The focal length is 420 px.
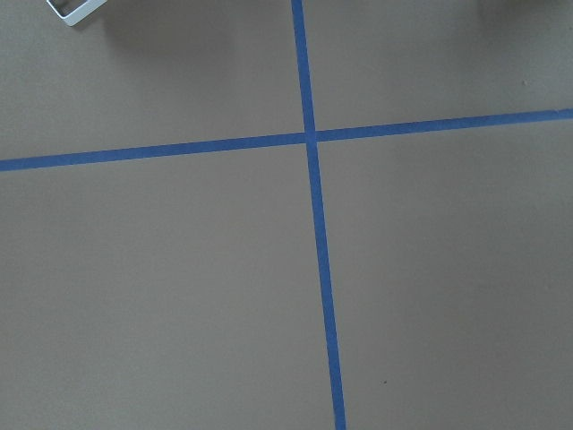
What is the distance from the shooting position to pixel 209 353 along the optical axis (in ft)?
1.211

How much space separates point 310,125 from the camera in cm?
37.7

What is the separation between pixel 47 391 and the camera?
363 millimetres

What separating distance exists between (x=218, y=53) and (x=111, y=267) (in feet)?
0.700

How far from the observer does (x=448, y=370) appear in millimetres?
378

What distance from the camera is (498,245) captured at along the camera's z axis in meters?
0.382

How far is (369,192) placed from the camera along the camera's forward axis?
1.241 feet

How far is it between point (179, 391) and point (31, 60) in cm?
32.1

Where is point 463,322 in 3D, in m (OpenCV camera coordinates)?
(0.161, 0.096, 0.379)

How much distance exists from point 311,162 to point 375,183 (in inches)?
2.42

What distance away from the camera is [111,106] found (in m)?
0.370

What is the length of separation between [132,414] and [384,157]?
321 millimetres

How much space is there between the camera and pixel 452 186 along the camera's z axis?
0.381 m

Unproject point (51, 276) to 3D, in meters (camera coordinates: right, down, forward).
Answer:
(-0.206, 0.052, 0.364)

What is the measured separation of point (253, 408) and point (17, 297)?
0.229 m

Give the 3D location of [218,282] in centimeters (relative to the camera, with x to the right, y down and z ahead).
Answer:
(-6.1, 5.8, 37.1)

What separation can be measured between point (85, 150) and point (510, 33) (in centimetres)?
40.3

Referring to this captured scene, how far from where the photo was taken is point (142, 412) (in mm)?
366
